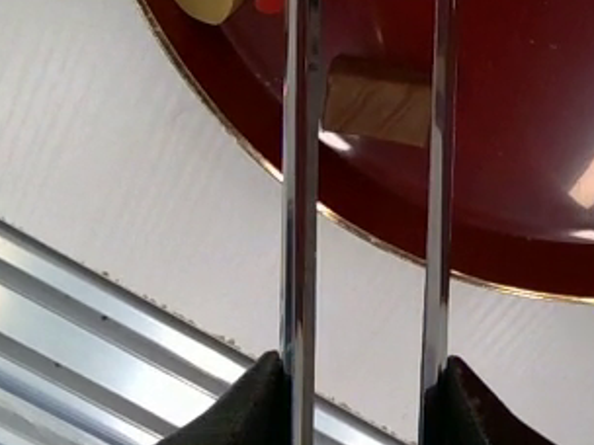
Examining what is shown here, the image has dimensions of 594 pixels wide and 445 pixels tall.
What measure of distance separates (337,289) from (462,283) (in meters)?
0.044

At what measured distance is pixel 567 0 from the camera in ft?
0.730

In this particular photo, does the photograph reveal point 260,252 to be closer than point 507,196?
No

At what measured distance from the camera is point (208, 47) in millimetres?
234

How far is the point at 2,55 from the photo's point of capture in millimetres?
264

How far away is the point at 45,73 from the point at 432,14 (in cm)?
12.7

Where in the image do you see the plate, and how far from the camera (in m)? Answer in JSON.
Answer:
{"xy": [528, 47], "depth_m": 0.229}

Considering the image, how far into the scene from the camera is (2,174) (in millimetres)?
279

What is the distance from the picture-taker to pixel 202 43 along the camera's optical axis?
23.3 cm

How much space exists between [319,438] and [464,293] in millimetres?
84

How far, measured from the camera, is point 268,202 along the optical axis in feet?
0.869

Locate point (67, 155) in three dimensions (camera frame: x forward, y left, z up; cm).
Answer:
(27.2, 7.7, 2.2)

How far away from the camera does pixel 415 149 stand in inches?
9.51

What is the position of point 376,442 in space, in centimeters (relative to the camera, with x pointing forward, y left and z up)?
(29.2, -3.1, -8.6)

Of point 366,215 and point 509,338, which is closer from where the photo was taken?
point 366,215

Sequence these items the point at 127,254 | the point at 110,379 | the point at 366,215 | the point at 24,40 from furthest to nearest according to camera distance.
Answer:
the point at 110,379 → the point at 127,254 → the point at 24,40 → the point at 366,215

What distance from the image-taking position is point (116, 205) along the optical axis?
0.904ft

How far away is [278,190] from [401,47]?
63mm
